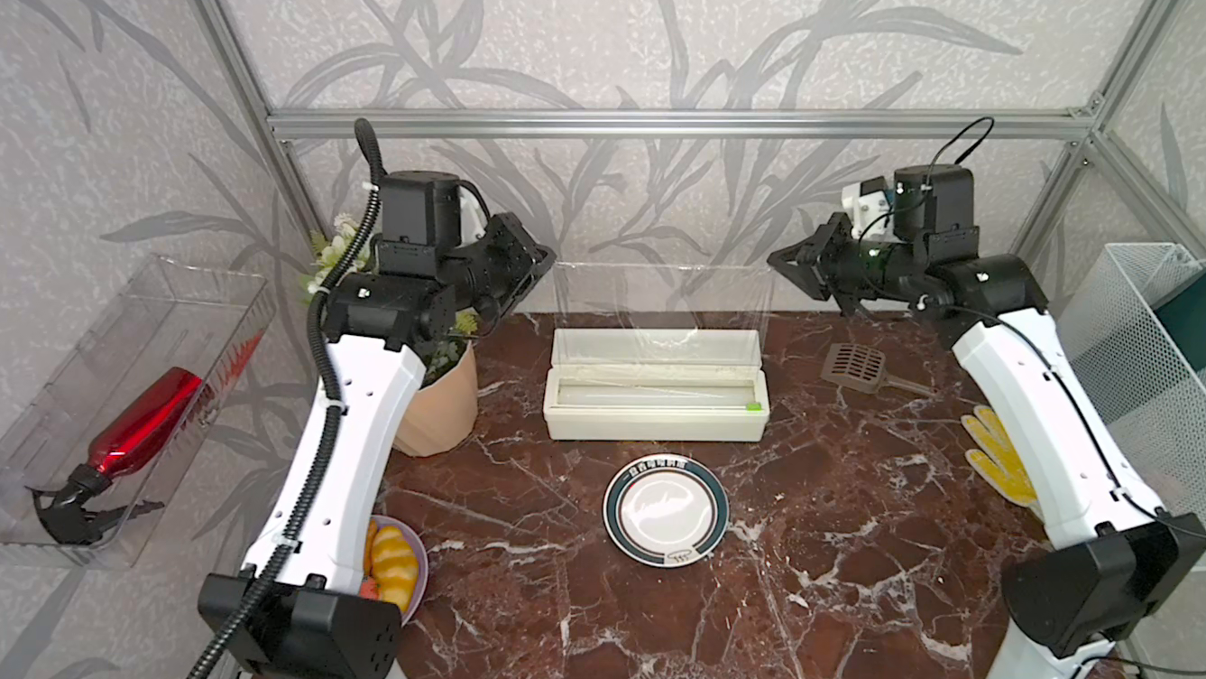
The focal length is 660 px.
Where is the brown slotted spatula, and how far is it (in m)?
(859, 367), 1.128 m
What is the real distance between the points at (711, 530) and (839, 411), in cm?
31.6
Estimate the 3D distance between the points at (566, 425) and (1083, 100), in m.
0.894
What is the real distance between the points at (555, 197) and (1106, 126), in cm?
82.0
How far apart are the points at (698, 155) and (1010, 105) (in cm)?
45.6
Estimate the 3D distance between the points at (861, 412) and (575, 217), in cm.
57.7
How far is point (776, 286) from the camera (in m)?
1.232
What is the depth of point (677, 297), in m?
1.249
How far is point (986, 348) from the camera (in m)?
0.526
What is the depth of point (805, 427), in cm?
108.1
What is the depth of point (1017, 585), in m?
0.523
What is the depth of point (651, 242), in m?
1.150
